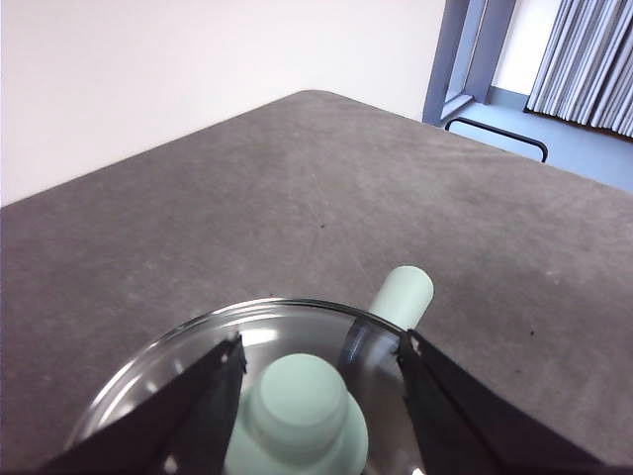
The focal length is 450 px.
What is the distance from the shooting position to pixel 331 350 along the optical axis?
21.8 centimetres

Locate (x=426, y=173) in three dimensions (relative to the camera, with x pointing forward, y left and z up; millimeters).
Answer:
(657, -150, 94)

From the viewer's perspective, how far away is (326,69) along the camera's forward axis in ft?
3.02

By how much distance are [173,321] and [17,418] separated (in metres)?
0.13

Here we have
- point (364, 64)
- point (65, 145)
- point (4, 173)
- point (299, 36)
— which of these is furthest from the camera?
point (364, 64)

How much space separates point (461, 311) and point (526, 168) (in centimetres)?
36.1

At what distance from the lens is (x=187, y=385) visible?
91 mm

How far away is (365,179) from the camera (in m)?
0.63

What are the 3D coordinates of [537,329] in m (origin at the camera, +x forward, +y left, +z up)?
(0.432, -0.204, -0.087)

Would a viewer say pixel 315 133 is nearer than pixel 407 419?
No

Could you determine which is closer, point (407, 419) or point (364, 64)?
point (407, 419)

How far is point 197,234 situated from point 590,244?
469 mm

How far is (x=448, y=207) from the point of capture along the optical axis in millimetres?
590

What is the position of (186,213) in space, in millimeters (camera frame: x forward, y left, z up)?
(528, 162, 29)

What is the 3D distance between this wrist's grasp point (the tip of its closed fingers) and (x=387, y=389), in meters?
0.10

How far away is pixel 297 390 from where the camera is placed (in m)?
0.14

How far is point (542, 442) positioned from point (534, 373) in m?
0.36

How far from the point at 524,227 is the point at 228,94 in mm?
486

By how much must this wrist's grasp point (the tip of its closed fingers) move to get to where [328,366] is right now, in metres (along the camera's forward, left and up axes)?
(0.030, -0.001, -0.014)

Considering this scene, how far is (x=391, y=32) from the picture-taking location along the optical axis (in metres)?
1.08

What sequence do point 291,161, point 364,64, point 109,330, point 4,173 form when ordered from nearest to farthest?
point 109,330 < point 4,173 < point 291,161 < point 364,64

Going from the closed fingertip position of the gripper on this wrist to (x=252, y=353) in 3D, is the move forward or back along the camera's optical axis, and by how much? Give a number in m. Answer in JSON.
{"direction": "forward", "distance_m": 0.089}

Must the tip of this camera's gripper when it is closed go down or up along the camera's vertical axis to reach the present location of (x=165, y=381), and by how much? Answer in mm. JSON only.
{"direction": "down", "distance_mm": 31}

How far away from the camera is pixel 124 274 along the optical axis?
0.44 metres

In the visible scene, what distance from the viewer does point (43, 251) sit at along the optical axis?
45.4 centimetres

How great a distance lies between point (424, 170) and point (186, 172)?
0.34 meters
